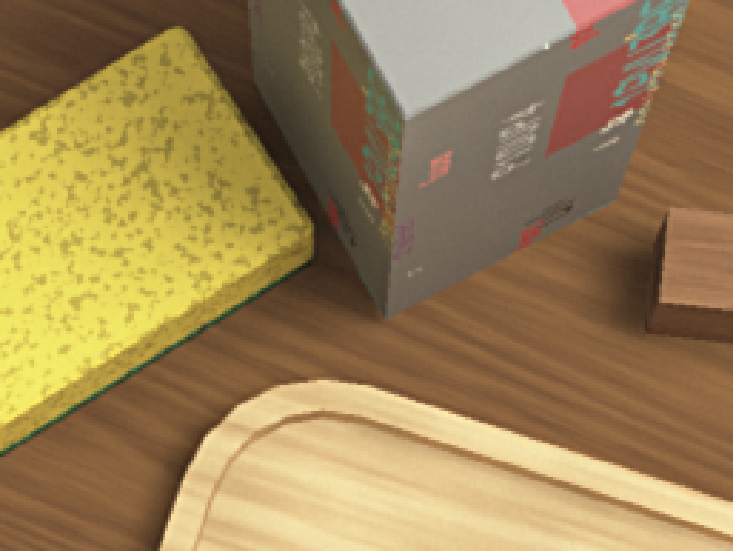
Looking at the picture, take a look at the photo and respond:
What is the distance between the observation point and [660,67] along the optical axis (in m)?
0.71

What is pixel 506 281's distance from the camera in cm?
82.0

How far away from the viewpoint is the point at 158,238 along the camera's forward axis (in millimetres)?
784

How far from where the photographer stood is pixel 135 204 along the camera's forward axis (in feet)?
2.58

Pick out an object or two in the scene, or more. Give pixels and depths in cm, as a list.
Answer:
- sponge (86, 241): 78.3 cm

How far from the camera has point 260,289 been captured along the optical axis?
32.01 inches

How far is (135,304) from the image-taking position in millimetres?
780

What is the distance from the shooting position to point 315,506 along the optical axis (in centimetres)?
80.3

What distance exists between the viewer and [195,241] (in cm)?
78.4
